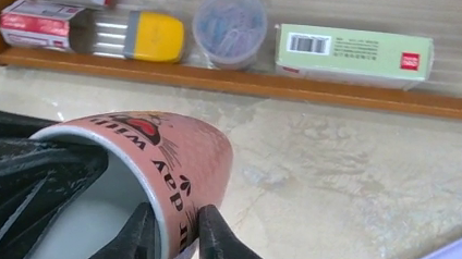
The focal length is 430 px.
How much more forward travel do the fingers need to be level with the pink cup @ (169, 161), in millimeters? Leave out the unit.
7

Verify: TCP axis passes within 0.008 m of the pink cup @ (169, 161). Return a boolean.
false

